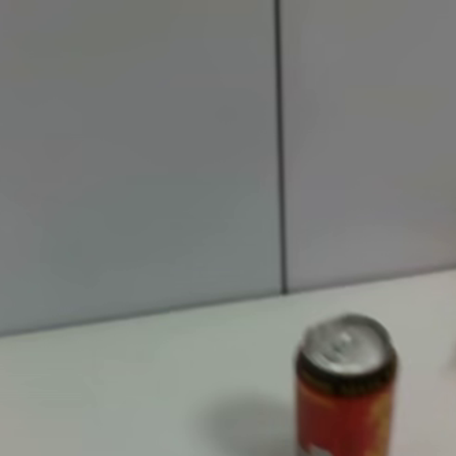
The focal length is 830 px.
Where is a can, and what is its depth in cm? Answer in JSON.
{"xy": [348, 359], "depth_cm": 49.5}
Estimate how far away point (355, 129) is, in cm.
62.1
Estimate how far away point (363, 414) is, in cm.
50.2
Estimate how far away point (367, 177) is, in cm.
65.1
